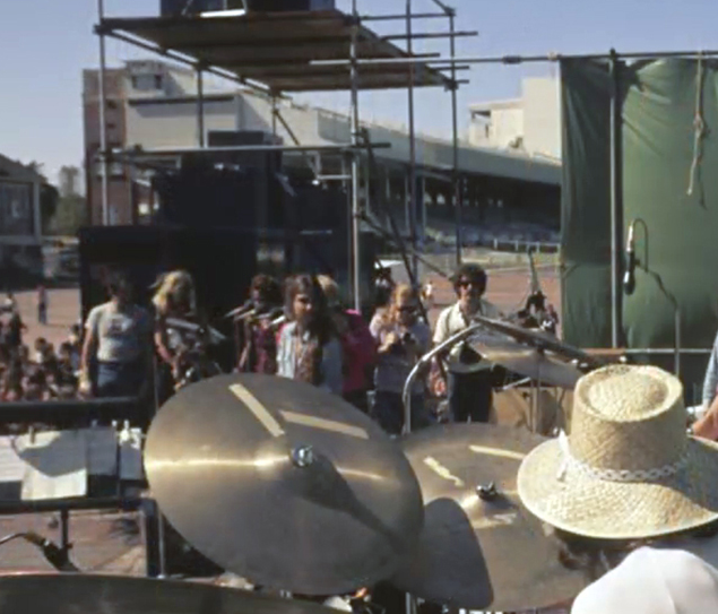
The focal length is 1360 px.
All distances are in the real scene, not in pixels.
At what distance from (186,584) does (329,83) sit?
12728mm

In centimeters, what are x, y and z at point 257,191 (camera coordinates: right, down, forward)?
(-96, -108, 1279)

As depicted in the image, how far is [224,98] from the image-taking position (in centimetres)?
2205

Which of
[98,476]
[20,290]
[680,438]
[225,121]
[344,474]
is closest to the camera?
[680,438]

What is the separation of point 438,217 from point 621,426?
114 feet

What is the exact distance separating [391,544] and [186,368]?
5.13m

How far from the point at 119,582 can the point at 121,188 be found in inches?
1033

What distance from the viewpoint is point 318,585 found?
11.6 ft

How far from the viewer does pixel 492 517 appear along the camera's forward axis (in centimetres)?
383

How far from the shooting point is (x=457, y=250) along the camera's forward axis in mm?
13070

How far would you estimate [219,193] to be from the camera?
12920mm

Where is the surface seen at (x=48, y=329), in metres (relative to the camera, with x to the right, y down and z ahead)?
(-5.97, 0.44, 26.19)

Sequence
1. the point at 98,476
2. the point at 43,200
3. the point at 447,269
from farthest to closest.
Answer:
the point at 43,200, the point at 447,269, the point at 98,476

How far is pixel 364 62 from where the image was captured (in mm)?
9961

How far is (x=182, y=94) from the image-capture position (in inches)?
938

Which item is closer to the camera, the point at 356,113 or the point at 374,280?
the point at 356,113

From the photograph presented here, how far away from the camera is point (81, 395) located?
9609 mm

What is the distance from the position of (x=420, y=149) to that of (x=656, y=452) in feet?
78.5

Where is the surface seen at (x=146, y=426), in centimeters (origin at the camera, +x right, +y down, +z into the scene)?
(-133, 75, 848)

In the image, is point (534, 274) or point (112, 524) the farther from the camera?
point (534, 274)

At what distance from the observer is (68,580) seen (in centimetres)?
213

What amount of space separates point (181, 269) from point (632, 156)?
432 centimetres

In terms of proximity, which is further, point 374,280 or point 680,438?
point 374,280
